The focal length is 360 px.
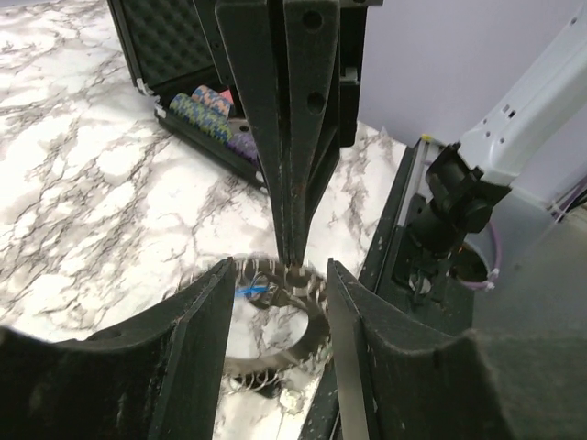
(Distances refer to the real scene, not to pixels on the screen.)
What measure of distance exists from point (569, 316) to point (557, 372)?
2.026 feet

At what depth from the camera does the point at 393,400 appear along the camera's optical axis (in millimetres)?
55

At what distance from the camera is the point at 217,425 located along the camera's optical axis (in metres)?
0.29

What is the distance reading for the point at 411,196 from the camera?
23.51 inches

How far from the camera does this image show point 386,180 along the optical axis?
0.60 meters

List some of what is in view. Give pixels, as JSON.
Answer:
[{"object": "toothed grey metal keyring", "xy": [310, 323]}]

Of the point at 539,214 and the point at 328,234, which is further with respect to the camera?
the point at 539,214

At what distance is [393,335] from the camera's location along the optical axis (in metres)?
0.07

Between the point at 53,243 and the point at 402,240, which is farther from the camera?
the point at 402,240

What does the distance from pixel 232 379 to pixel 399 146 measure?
539 mm

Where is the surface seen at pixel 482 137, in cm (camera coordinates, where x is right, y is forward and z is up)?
(20.4, 38.9, 9.4)

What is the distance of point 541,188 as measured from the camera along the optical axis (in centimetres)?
69.4

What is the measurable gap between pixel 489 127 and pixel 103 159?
45.1 centimetres

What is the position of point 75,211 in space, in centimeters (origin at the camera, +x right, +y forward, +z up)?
(-23.6, 38.2, 1.4)

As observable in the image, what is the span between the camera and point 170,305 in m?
0.10

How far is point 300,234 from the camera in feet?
0.59

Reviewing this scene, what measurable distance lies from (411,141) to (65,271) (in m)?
0.66

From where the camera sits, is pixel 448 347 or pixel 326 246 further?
pixel 326 246
